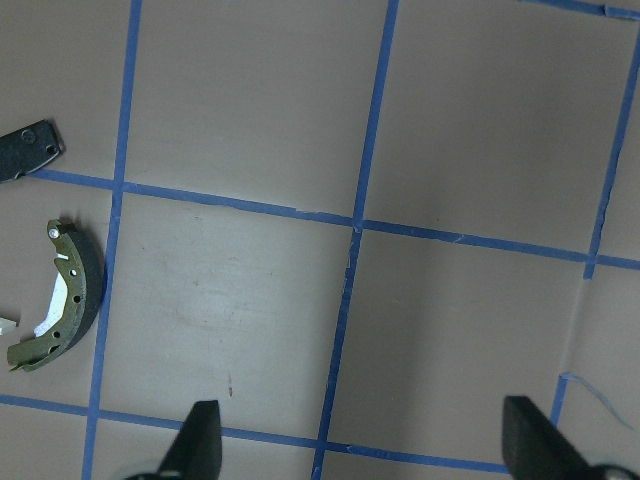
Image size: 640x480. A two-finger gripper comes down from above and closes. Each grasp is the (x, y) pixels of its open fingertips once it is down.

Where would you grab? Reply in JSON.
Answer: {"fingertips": [[45, 295], [106, 317]]}

